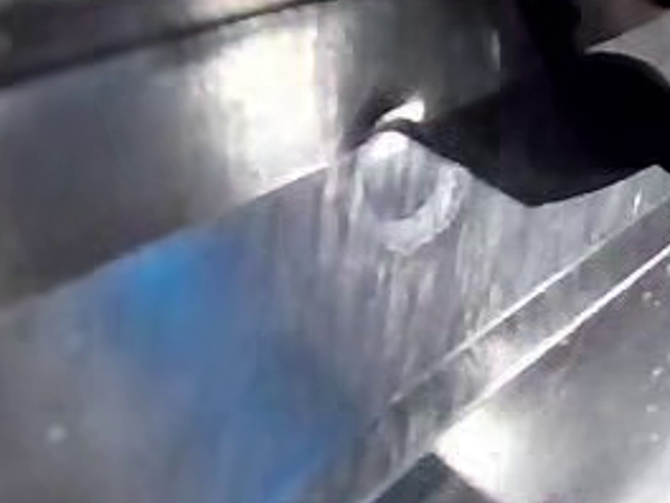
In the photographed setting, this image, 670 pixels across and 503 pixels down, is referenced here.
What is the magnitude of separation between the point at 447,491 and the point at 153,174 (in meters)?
0.054

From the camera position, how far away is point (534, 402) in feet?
0.350

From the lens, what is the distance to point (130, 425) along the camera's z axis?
0.079 m

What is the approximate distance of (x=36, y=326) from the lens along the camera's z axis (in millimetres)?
74

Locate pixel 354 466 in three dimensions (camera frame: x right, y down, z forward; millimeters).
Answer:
(2, 25, 92)

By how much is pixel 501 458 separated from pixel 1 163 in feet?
0.228

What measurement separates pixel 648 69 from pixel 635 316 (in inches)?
1.52

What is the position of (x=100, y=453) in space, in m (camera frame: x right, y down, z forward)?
(-0.022, 0.019, 0.078)

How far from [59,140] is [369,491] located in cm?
5.1

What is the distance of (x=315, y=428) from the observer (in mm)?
89

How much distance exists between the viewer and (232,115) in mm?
78

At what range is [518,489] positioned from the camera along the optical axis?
10.6 centimetres

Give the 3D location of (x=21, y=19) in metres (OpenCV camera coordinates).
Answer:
(-0.024, -0.018, 0.067)

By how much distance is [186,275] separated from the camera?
0.261 feet

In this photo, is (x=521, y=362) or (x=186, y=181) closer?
(x=186, y=181)

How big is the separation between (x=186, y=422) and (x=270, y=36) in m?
0.039

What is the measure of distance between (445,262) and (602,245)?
2.9 cm

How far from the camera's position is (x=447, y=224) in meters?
0.093

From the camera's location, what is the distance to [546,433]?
0.108 metres

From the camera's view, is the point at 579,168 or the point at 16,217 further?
the point at 579,168
